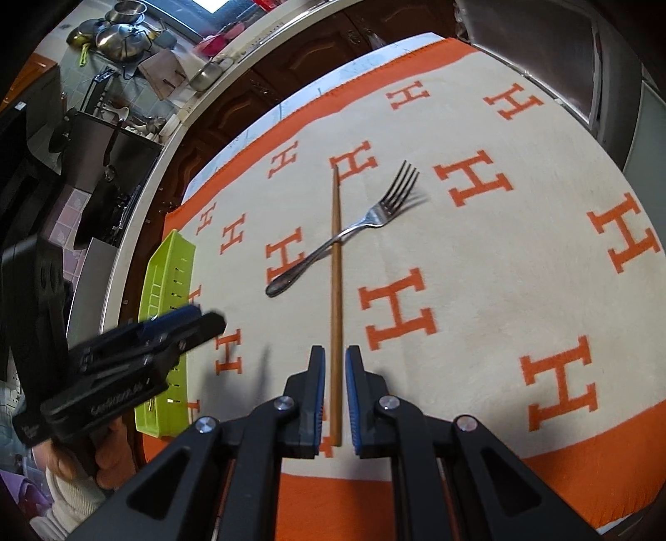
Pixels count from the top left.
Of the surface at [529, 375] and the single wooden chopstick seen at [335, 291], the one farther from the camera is the single wooden chopstick seen at [335, 291].
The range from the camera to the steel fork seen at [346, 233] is 7.7 inches.
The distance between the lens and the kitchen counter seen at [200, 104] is 26.1 inches.
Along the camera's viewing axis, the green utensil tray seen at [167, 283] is 11.6 inches out.
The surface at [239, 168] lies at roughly 14.4 inches from the camera.
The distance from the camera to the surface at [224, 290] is 10.7 inches.
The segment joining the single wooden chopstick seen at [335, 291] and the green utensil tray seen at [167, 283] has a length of 10.0 inches.
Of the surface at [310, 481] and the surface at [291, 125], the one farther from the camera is the surface at [291, 125].
